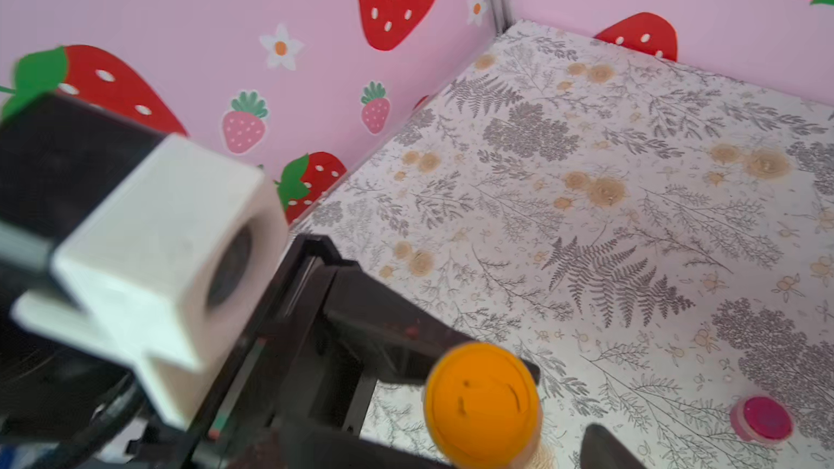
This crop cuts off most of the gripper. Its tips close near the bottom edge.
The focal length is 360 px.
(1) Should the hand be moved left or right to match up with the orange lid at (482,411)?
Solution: right
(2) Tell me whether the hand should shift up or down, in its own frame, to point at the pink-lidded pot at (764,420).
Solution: down
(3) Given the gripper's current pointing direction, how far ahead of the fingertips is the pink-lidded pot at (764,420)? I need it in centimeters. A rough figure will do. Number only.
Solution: 14
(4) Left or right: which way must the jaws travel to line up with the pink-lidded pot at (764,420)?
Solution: right
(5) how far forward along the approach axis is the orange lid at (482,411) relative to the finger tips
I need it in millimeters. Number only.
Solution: 7
